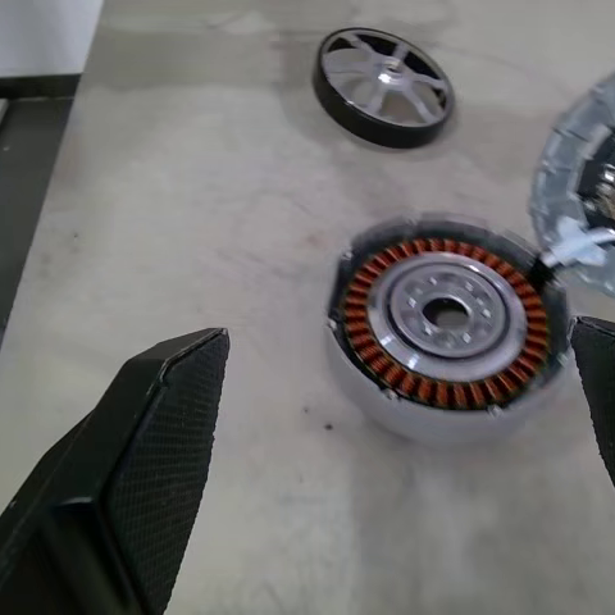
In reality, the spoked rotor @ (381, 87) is 8.3 cm wide.
